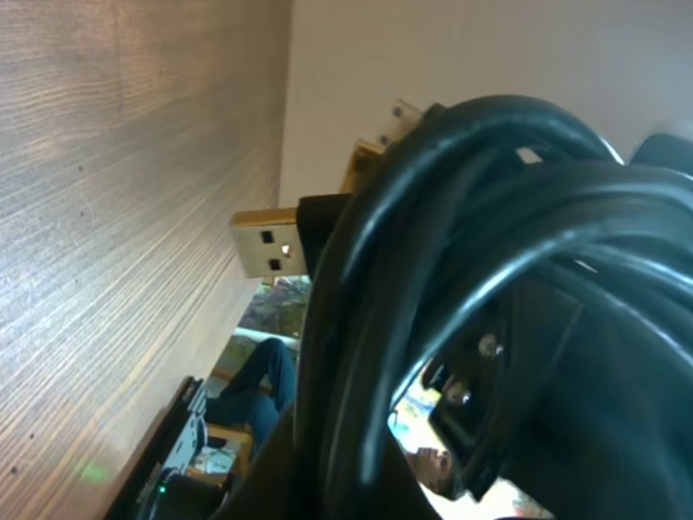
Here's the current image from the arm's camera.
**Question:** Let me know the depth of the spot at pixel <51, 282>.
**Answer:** 11.8 in

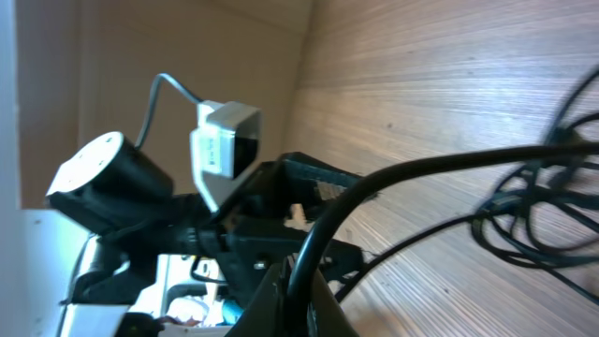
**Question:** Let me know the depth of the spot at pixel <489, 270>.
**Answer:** 14.5 in

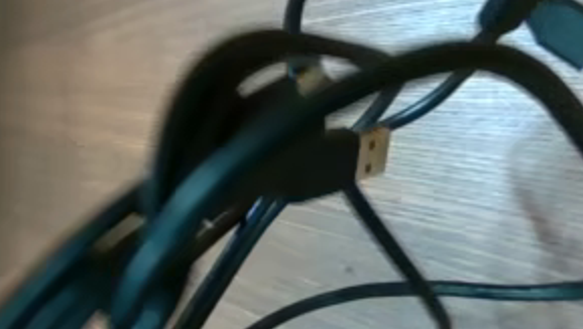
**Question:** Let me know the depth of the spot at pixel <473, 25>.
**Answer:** 11.8 in

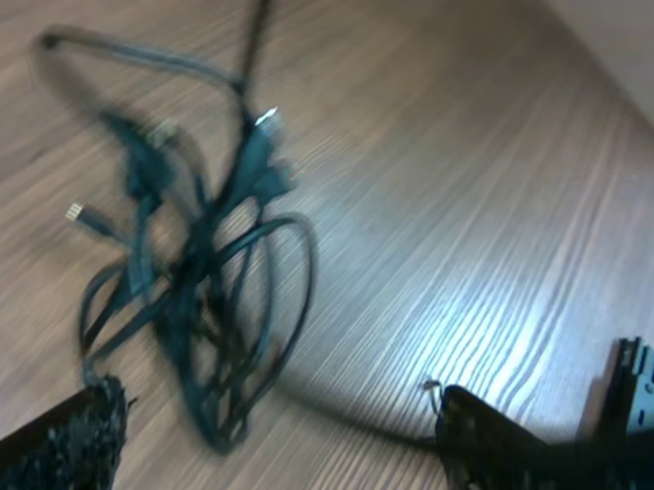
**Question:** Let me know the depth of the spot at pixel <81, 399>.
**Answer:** 3.0 in

